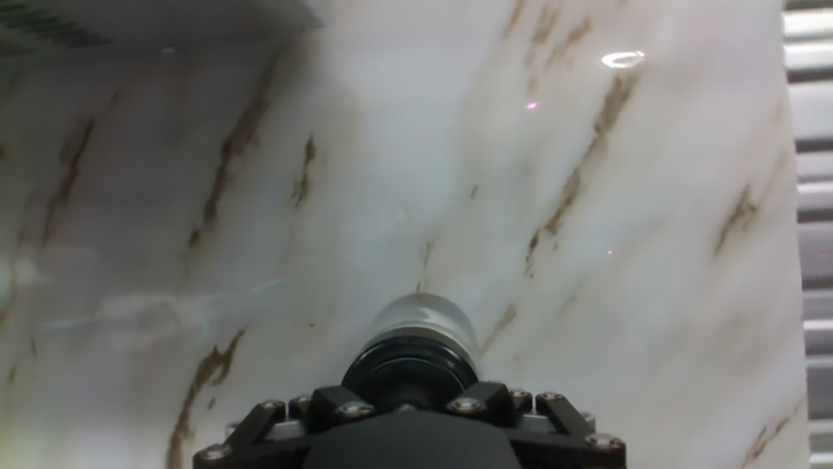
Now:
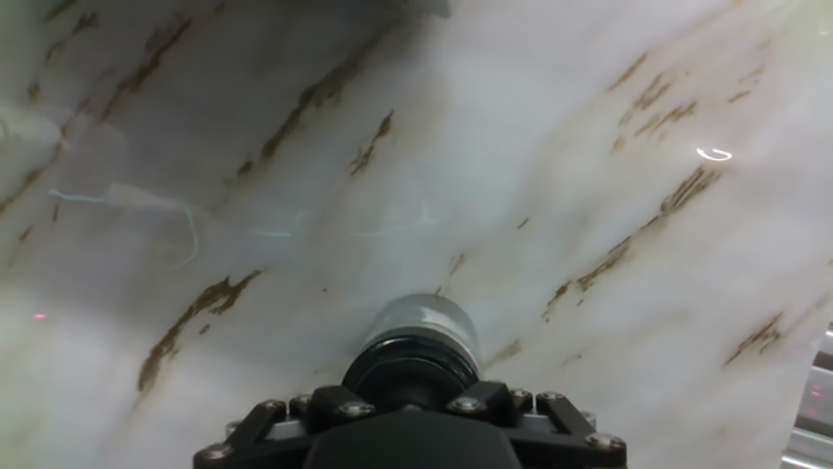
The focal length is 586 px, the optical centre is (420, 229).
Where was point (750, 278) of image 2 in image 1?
[705, 163]
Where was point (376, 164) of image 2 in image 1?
[315, 189]
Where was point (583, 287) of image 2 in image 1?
[553, 231]
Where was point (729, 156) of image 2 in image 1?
[639, 58]
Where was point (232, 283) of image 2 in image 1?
[221, 351]
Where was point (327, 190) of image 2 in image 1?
[278, 230]
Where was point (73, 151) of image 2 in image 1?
[30, 282]
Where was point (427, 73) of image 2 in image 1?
[330, 86]
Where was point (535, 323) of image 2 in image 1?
[520, 282]
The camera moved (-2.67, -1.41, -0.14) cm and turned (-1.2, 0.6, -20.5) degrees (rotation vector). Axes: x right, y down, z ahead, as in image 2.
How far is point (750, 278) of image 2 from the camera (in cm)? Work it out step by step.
Same point in image 1: (705, 163)
Lens distortion: small
With the camera's turn undone = (705, 163) rotated by (1.2, -0.6, 20.5) degrees = (705, 254)
Shift in x = 705 - 750 = -45 px
Pixels from centre = 705 - 420 = 285 px
Depth = (focal length * move right - pixels from centre * move ahead) / shift = (586 * (-2.67) - 285 * (-0.14)) / (-45) = (-1564.62 - (-39.9)) / (-45) = -1524.72 / (-45) = 33.9 cm
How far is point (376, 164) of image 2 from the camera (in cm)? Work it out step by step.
Same point in image 1: (315, 189)
Lens distortion: small
With the camera's turn undone = (315, 189) rotated by (1.2, -0.6, 20.5) degrees = (331, 141)
Shift in x = 331 - 376 = -45 px
Pixels from centre = 331 - 420 = -89 px
Depth = (focal length * move right - pixels from centre * move ahead) / shift = (586 * (-2.67) - (-89) * (-0.14)) / (-45) = (-1564.62 - 12.46) / (-45) = -1577.08 / (-45) = 35.0 cm
